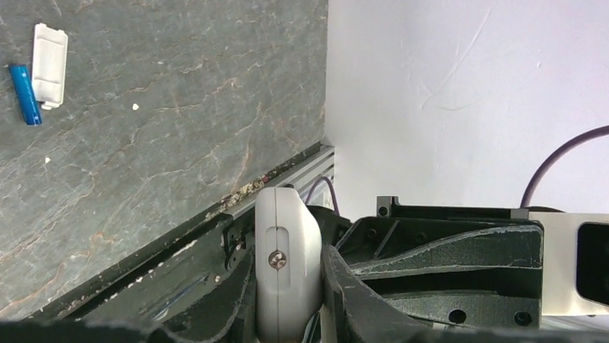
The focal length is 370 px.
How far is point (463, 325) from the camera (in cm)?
19.2
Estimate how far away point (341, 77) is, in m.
0.76
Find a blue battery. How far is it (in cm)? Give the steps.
Position in the image: (20, 72)
Edges: (17, 65), (34, 124)
Span in the image = √((34 − 17)² + (124 − 65)²) = 61 px
True span ≈ 4.2 cm
Distance = focal length × true span / span in the image = 370 × 4.2 / 61 = 25.5 cm
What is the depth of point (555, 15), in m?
0.57
